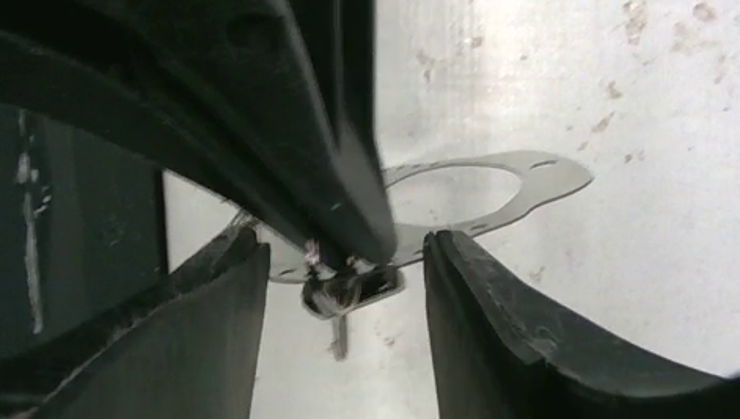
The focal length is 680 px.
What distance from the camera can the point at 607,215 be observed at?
331 millimetres

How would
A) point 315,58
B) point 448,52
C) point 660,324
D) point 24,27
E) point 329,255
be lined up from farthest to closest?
point 660,324 > point 448,52 > point 329,255 > point 315,58 > point 24,27

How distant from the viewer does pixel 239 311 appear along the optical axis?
113 millimetres

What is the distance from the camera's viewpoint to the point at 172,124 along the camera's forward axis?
0.111 meters

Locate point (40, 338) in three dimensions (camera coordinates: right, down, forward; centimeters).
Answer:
(-16.5, 6.4, 34.2)

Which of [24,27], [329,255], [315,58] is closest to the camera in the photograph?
[24,27]

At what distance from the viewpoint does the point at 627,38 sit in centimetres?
31.6

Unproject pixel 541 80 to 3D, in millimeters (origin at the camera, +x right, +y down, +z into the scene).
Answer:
(81, -61, 320)

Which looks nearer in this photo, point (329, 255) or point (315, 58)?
point (315, 58)

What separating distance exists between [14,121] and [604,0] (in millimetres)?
286

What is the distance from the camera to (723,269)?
33.6cm

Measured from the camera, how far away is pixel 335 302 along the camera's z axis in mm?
157

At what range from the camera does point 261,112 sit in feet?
0.354

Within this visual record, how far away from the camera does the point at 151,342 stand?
83 millimetres

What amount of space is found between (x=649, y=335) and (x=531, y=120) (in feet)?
0.399

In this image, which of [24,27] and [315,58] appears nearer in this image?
[24,27]

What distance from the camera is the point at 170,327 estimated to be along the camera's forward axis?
8.9 centimetres

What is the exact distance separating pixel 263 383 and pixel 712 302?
0.225 metres

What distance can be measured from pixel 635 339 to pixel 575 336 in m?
0.280

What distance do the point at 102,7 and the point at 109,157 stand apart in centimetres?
26.5

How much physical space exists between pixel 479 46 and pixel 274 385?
0.637ft

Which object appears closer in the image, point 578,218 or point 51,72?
point 51,72

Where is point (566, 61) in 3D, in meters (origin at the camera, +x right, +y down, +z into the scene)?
(0.092, -0.070, 0.318)
